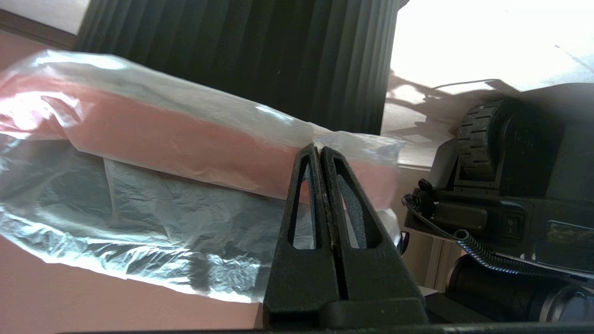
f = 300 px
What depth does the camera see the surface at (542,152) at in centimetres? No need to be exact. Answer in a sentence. The camera is 45 centimetres from the surface at (542,152).
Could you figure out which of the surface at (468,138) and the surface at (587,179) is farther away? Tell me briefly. The surface at (468,138).
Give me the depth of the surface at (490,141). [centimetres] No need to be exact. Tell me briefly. Roughly 46 centimetres from the viewpoint.
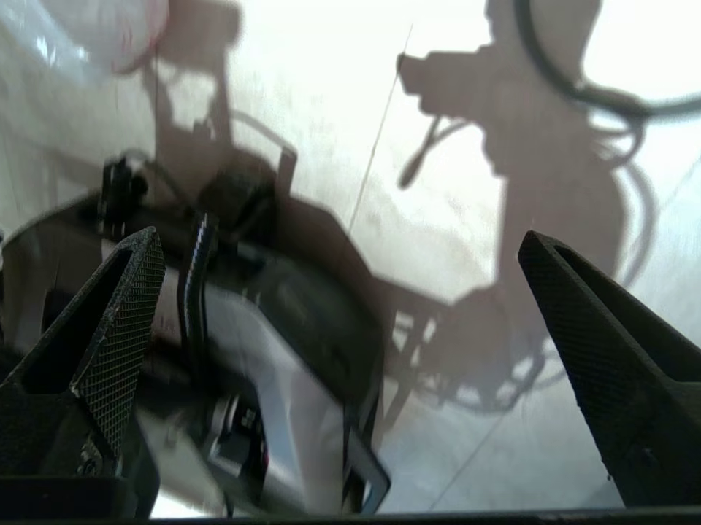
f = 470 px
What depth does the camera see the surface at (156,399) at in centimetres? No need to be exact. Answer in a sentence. The camera is 43 centimetres from the surface at (156,399).
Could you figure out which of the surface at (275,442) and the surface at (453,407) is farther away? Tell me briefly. The surface at (453,407).
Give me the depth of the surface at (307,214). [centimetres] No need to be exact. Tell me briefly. Roughly 65 centimetres from the viewpoint.
